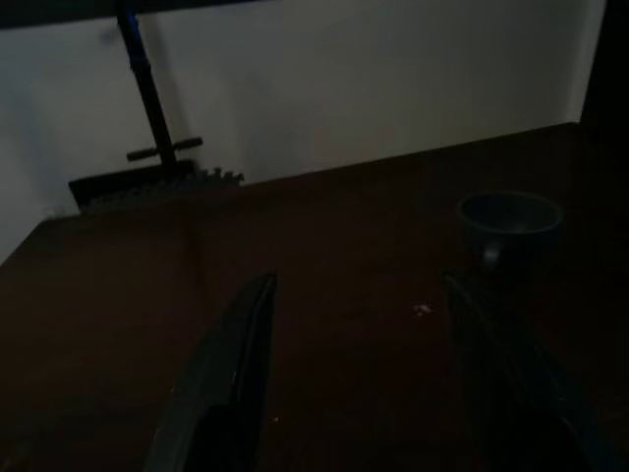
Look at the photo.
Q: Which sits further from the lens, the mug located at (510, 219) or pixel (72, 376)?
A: mug located at (510, 219)
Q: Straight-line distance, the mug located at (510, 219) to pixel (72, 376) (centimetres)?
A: 42.4
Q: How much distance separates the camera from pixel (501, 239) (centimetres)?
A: 35.1
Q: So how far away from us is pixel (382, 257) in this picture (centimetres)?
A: 41.4
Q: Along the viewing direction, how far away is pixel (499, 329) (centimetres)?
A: 8.1
